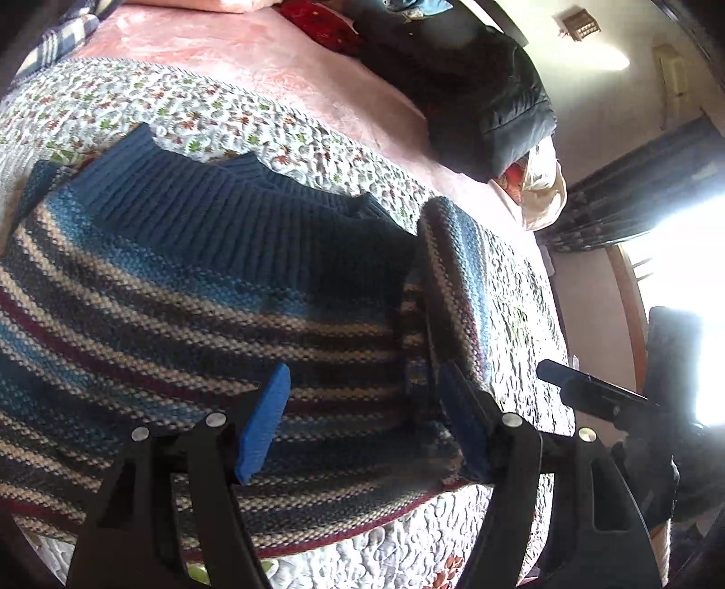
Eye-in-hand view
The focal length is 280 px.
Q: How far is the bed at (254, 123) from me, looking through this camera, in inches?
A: about 9 in
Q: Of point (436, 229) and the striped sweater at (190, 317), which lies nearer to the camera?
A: the striped sweater at (190, 317)
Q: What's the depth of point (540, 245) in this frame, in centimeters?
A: about 193 cm
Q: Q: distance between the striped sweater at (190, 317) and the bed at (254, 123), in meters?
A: about 0.21 m
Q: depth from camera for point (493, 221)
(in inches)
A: about 21 in
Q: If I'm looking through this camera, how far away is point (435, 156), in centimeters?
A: about 46 cm
